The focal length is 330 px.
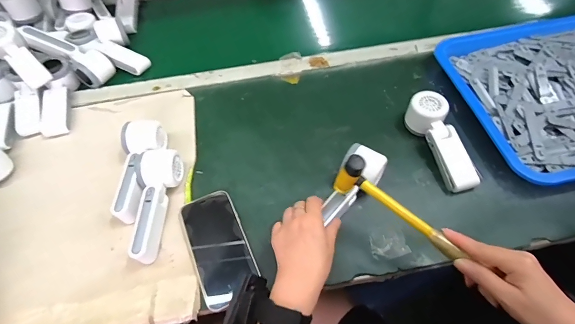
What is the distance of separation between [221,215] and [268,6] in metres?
1.000

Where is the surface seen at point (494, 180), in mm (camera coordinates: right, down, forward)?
(320, 29, 509)

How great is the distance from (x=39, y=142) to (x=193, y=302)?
0.408 meters

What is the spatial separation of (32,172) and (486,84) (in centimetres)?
79.4

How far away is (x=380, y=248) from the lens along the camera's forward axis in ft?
1.505

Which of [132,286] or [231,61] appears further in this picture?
[231,61]

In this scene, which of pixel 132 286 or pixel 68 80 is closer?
pixel 132 286

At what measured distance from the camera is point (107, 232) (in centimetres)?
48.3

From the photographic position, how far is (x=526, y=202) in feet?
1.574

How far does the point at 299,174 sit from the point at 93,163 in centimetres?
34.4

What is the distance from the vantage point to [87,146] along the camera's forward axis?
575 mm

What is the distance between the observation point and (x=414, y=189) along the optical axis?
50.7cm

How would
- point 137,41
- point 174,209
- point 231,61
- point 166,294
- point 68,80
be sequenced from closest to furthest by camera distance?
point 166,294
point 174,209
point 68,80
point 137,41
point 231,61

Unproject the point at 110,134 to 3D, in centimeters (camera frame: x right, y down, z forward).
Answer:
(-31.4, -4.9, 58.6)

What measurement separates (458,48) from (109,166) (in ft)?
2.202

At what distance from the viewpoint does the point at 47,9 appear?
28.79 inches

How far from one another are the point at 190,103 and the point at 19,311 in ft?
1.295

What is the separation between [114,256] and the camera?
1.524 feet

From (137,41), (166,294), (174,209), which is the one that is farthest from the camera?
(137,41)

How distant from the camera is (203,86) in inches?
25.09

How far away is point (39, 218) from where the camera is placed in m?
0.494

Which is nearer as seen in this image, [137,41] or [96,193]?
[96,193]

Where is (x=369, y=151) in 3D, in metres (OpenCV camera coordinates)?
(0.122, -0.015, 0.488)
